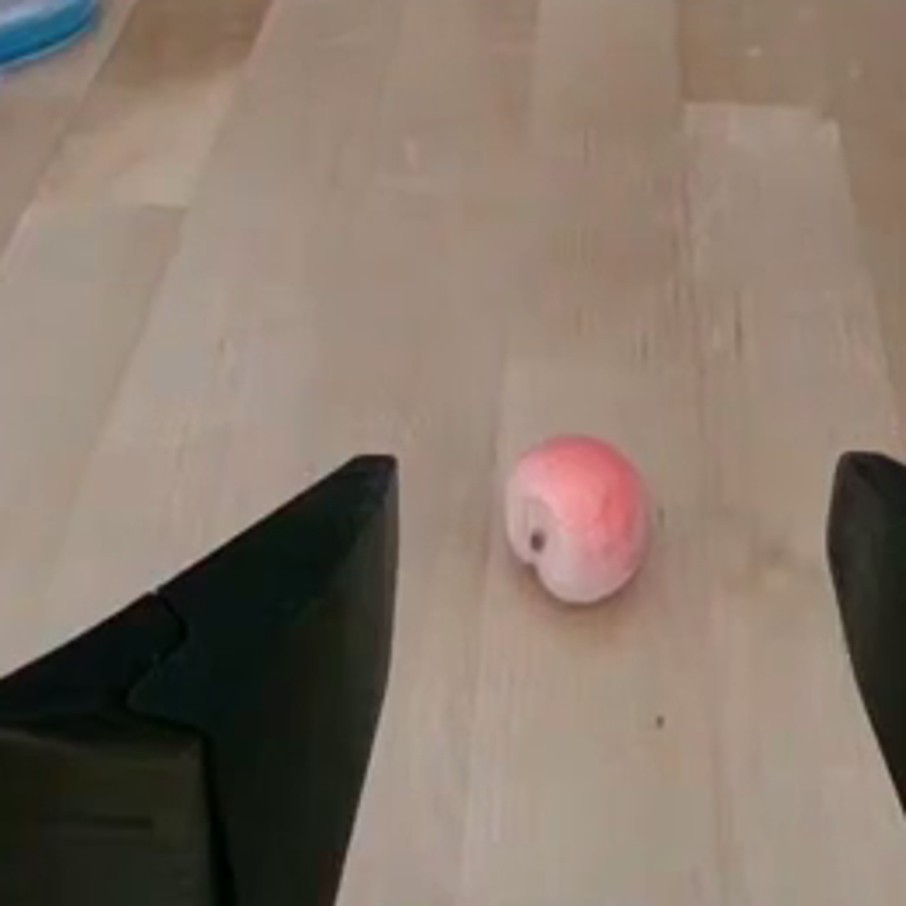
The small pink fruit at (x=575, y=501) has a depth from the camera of 22 centimetres.
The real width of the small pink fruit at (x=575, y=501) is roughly 3 centimetres.
